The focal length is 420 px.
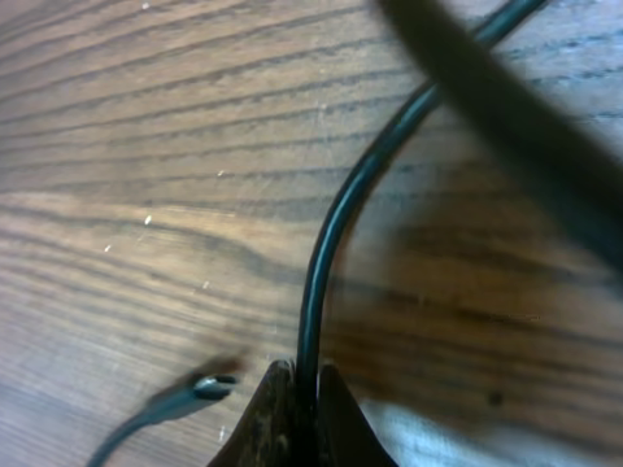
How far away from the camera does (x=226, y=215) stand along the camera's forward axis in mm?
112

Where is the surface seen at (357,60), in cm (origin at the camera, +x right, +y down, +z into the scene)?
(1.0, -3.8, 9.3)

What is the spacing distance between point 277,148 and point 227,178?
0.02 meters

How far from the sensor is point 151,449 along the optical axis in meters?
0.14

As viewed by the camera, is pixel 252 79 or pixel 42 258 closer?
pixel 252 79

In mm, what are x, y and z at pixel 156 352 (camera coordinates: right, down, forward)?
(-47, 36, 128)

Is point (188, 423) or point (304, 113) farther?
point (188, 423)

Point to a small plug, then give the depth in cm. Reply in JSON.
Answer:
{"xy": [199, 388], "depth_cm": 12.3}

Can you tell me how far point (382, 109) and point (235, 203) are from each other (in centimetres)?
4.4

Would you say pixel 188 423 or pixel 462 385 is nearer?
pixel 462 385

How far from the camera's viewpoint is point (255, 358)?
114 millimetres

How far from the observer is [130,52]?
0.387ft

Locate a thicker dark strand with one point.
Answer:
(552, 169)

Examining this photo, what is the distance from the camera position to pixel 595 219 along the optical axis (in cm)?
7.8

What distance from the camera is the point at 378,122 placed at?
0.304 feet

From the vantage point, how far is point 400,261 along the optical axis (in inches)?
3.72

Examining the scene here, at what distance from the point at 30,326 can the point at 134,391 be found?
2.02 inches

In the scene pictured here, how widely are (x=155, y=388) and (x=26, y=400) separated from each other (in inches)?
2.63

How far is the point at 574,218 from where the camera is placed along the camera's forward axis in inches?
3.14
